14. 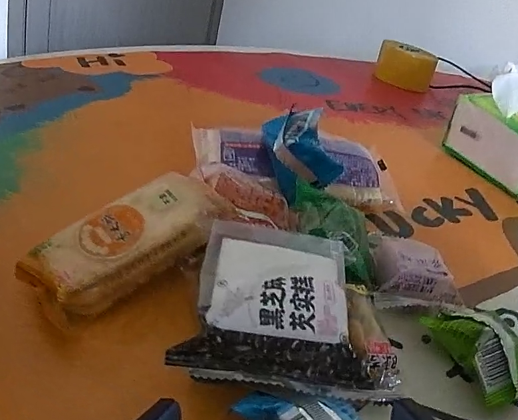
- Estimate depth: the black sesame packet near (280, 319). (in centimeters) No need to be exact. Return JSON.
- {"estimate_cm": 16}
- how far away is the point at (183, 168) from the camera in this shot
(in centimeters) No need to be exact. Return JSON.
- {"estimate_cm": 33}
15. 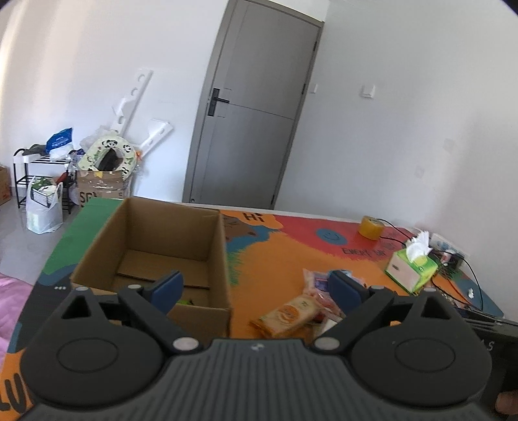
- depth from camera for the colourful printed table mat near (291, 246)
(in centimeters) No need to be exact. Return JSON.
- {"estimate_cm": 54}
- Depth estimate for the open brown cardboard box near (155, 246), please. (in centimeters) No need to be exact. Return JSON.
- {"estimate_cm": 37}
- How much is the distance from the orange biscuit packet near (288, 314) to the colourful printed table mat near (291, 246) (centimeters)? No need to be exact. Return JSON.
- {"estimate_cm": 25}
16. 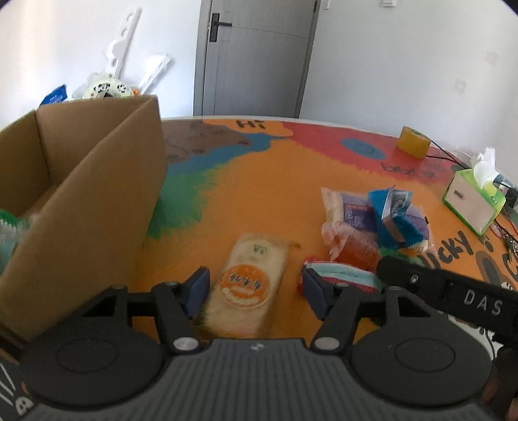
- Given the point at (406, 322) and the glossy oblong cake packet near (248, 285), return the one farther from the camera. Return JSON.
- {"estimate": "glossy oblong cake packet near (248, 285)"}
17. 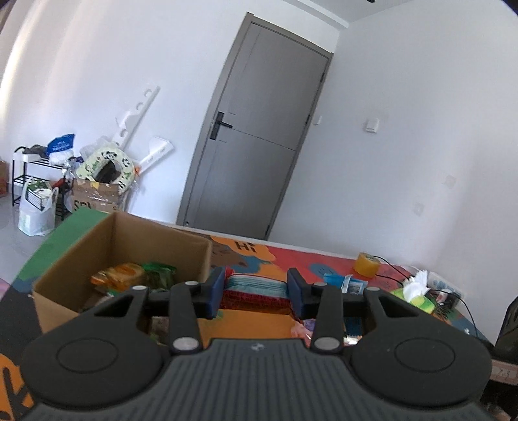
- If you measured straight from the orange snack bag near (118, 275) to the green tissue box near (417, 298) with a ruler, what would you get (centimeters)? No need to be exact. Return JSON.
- {"estimate_cm": 58}
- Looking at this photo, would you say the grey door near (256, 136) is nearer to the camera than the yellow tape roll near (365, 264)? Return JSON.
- {"estimate": false}
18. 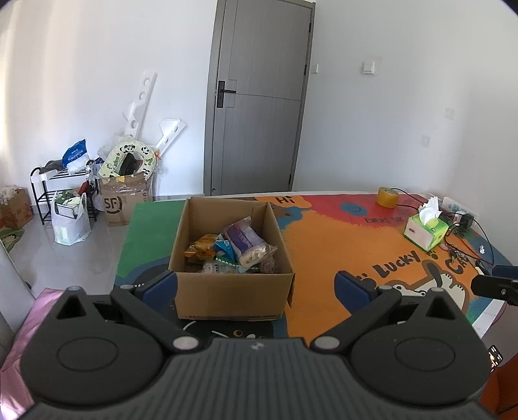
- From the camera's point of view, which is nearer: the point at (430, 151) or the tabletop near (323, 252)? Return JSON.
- {"estimate": "tabletop near (323, 252)"}
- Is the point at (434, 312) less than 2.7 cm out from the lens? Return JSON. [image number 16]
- {"estimate": false}
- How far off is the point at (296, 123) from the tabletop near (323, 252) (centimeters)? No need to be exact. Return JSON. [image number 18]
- {"estimate_cm": 185}
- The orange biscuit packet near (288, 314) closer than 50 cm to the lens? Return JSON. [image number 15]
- {"estimate": true}
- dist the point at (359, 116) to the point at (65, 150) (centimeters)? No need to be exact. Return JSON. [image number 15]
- {"estimate_cm": 214}
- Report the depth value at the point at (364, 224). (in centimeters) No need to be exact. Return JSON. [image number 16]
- {"estimate_cm": 19}
